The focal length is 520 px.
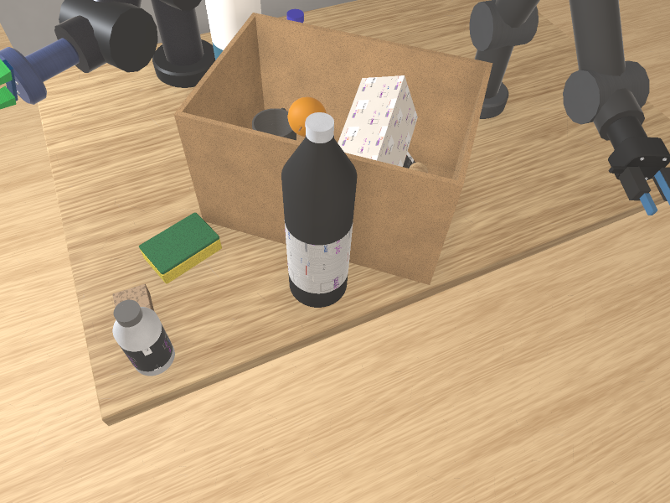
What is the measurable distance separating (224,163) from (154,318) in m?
0.230

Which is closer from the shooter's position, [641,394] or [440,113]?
[440,113]

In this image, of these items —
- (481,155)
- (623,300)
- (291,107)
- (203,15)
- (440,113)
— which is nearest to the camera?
(291,107)

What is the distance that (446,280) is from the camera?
802mm

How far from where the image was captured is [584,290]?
5.455ft

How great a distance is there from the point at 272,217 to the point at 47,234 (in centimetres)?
127.3

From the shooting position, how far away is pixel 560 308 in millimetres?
1620

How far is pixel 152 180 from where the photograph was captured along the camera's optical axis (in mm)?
903

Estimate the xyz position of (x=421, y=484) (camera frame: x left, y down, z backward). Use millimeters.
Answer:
(-218, 587, -1308)

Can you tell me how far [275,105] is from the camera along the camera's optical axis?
94.8 centimetres

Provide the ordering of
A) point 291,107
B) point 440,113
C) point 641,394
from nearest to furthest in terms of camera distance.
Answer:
point 291,107, point 440,113, point 641,394

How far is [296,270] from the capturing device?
705mm

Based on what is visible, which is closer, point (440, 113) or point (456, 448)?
point (440, 113)

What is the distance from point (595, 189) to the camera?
925 millimetres

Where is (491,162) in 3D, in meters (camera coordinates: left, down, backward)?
(-0.287, -0.164, -0.956)

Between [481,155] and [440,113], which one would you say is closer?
[440,113]

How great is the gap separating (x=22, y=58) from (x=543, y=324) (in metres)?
1.460

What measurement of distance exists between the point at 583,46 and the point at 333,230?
18.57 inches

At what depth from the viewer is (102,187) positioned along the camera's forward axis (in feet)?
2.920

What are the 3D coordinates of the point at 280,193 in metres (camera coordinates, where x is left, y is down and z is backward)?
(0.076, -0.082, -0.734)

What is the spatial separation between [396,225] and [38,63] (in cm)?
57.4

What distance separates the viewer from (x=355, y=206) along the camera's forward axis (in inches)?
27.80

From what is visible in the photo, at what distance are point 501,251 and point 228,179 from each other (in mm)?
443
